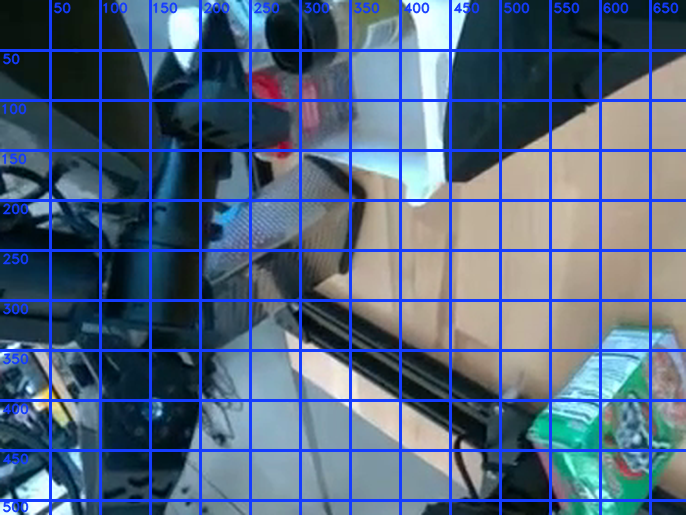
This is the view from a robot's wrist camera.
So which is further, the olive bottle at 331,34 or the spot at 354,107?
spot at 354,107

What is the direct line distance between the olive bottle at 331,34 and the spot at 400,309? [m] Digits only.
0.322

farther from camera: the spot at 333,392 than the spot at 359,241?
Yes.

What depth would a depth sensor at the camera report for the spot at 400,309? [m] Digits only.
0.612

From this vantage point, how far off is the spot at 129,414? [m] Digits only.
0.339

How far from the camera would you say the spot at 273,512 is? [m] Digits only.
4.578

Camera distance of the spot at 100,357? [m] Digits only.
0.340

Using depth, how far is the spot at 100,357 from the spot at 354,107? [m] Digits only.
0.275

